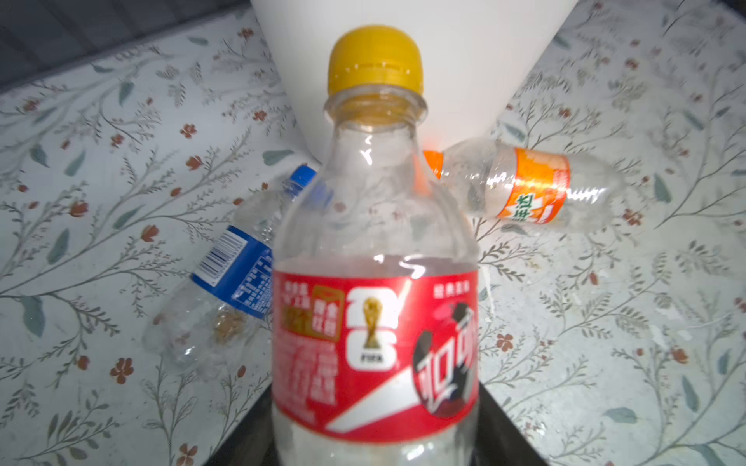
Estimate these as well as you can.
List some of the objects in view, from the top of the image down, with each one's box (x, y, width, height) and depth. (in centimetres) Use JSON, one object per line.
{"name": "white bin", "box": [252, 0, 325, 162], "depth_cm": 15.5}
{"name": "plastic bottle with orange label", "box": [425, 138, 200, 93], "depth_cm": 20.4}
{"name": "plastic bottle with blue label", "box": [143, 165, 172, 211], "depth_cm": 16.1}

